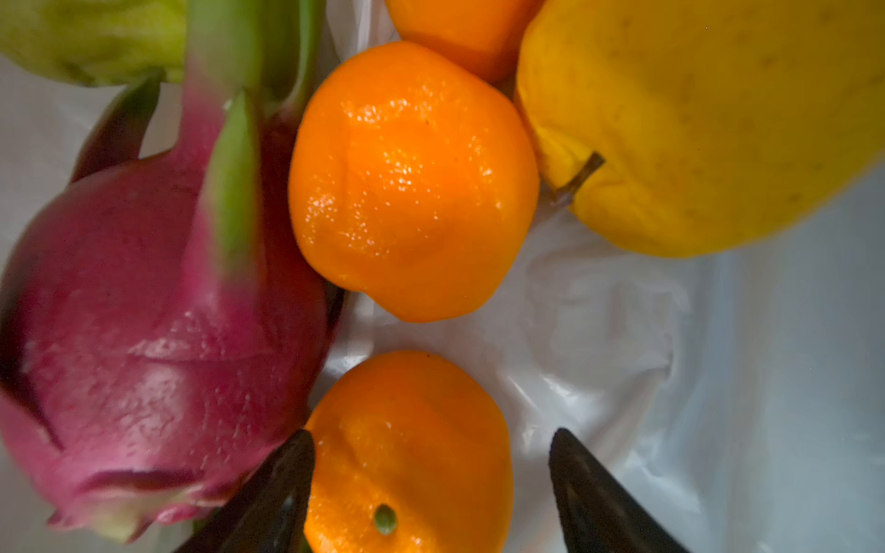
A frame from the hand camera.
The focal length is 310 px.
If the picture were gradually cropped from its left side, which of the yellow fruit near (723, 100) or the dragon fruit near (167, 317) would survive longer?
The yellow fruit.

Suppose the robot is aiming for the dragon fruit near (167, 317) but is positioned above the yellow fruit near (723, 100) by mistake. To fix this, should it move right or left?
Left.

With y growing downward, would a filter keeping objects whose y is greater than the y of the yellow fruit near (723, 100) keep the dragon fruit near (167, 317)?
Yes.

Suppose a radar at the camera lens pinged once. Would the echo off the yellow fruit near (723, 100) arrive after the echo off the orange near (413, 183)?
No.

